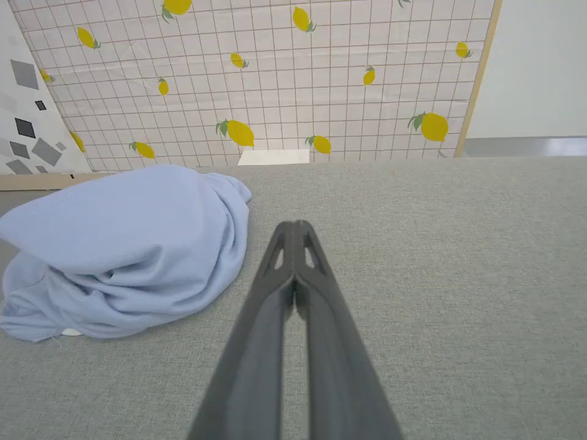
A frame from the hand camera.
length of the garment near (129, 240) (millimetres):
231
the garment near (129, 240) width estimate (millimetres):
136
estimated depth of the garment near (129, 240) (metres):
0.226
